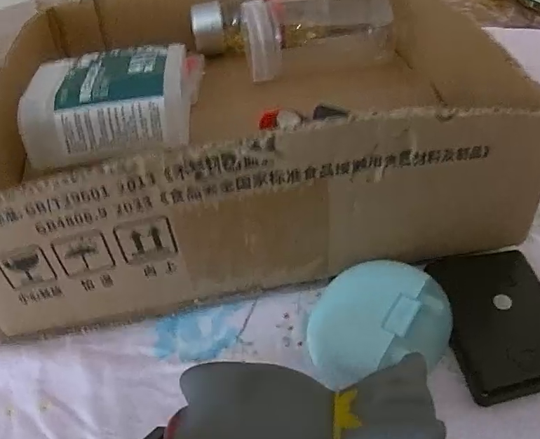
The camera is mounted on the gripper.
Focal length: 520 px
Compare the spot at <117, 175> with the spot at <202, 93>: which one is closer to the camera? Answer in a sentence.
The spot at <117, 175> is closer to the camera.
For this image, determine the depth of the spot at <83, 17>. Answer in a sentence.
The depth is 34.6 centimetres.
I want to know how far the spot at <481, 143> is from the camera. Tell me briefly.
About 17.5 centimetres.
